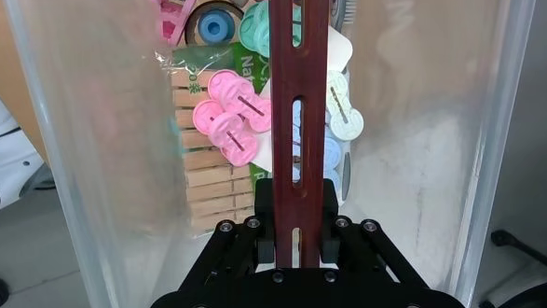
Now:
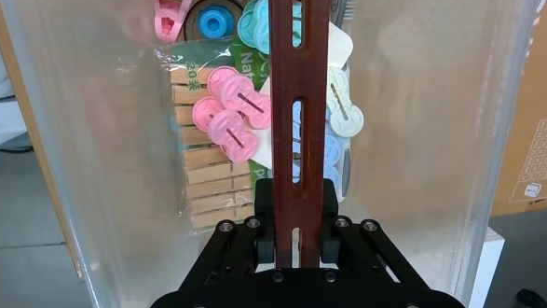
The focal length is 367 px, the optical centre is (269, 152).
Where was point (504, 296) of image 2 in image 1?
out of view
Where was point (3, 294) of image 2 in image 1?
out of view
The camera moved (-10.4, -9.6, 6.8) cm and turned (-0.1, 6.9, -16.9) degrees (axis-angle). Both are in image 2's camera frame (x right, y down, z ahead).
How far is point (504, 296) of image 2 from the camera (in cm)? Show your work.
Match in image 1: out of view, so can't triangulate
Depth by eye ~ 145.6 cm
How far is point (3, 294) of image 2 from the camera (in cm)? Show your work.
Match in image 1: out of view, so can't triangulate
Depth by eye ~ 102.4 cm
